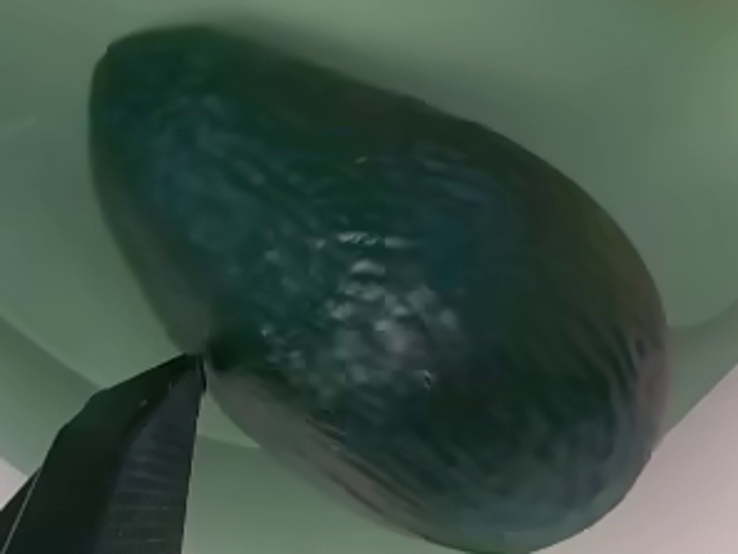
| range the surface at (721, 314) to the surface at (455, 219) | 8.8 centimetres. |
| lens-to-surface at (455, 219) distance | 11.4 centimetres. |
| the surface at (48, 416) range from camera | 15.4 centimetres. |
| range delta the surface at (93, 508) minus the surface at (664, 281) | -8.8 centimetres. |
